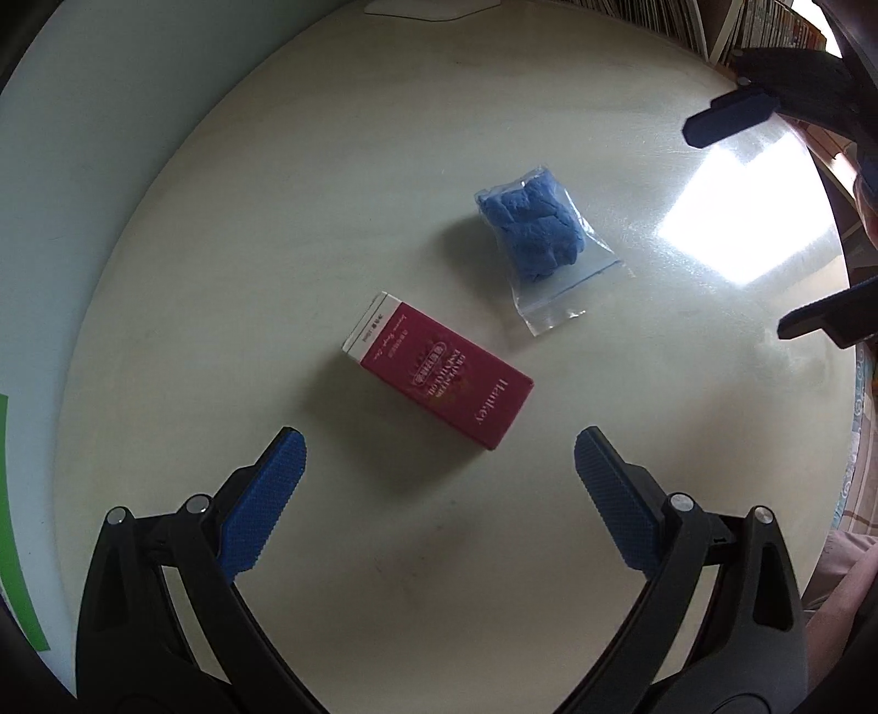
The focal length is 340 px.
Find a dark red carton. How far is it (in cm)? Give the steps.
Position in the image: (441, 374)
Opposite edges: (361, 317), (515, 418)
Span in pixels = √((515 - 361)² + (418 - 317)²) = 184 px
Real span ≈ 6.3 cm
Depth = focal length × real span / span in pixels = 340 × 6.3 / 184 = 11.6 cm
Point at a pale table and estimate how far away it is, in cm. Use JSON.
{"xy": [384, 575], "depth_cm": 11.9}
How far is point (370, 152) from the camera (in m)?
0.17
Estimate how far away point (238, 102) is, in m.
0.21
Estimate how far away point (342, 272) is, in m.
0.15
